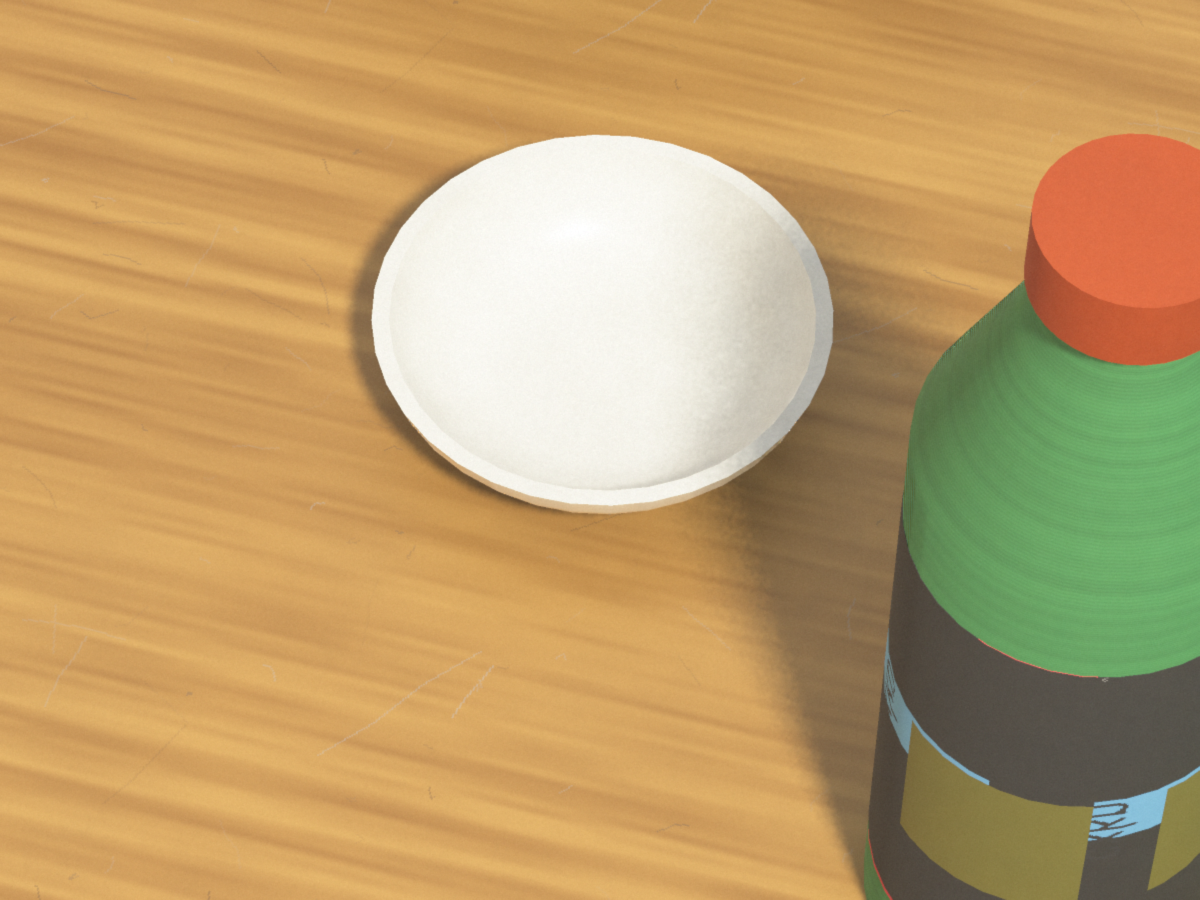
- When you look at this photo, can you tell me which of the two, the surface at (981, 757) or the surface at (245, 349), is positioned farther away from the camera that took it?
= surface at (245, 349)
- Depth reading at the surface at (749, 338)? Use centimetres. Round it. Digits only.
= 88
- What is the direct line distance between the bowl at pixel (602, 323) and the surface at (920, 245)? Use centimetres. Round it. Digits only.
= 6
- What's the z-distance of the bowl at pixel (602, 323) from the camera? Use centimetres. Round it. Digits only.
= 89
